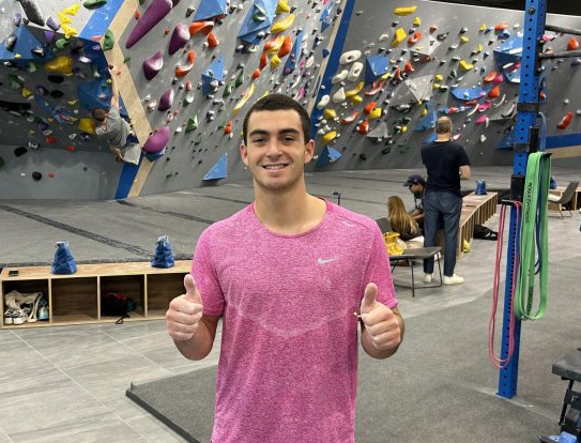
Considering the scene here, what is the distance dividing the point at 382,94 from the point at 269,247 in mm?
13198

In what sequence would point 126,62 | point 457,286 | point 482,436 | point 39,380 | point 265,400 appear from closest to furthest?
point 265,400 < point 482,436 < point 39,380 < point 457,286 < point 126,62

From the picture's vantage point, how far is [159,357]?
4298 millimetres

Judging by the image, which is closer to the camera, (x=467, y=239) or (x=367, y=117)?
(x=467, y=239)

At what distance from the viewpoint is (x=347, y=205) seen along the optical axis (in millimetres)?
9394

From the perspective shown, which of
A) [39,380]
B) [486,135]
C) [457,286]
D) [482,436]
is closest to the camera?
[482,436]

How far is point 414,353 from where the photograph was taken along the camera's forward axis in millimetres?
4391

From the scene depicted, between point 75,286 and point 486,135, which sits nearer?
point 75,286

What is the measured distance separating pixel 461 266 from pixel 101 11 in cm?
480

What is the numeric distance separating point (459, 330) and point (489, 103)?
12550mm

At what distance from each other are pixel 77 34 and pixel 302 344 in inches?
248

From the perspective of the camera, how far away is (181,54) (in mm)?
8588

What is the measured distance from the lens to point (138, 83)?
830cm

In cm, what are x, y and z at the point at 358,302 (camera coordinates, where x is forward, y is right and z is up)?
(150, 15, -18)

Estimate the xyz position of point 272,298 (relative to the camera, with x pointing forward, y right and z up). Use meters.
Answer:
(1.44, -0.04, -0.17)

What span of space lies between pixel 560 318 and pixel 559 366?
7.84 ft

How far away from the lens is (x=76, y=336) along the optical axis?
4722 millimetres

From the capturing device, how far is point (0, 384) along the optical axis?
379cm

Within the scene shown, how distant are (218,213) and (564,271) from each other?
4.12 metres

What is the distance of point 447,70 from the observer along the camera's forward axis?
14877mm

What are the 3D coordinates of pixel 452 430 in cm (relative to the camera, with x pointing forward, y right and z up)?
(322, 78, -101)

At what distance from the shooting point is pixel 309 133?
5.11ft

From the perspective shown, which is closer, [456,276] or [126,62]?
[456,276]
